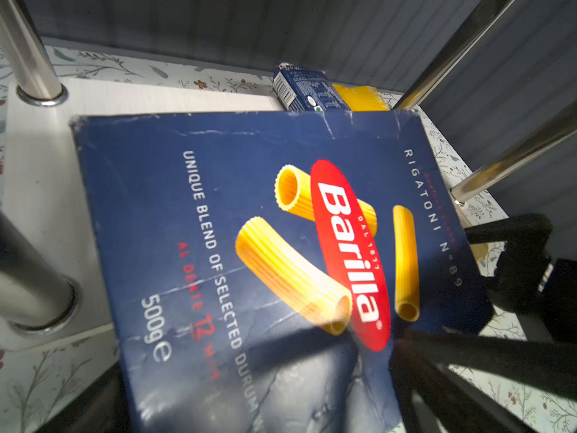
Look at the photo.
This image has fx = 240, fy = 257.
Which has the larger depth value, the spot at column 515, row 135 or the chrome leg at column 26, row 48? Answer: The spot at column 515, row 135, by depth.
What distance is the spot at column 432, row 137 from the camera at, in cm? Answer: The depth is 62.2 centimetres.
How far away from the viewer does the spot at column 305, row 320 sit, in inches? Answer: Depth: 3.6 inches.
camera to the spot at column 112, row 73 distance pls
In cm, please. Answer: I'd estimate 29.4 centimetres.
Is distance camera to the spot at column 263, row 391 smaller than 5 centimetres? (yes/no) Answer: no
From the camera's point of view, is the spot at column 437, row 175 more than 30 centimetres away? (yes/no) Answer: no
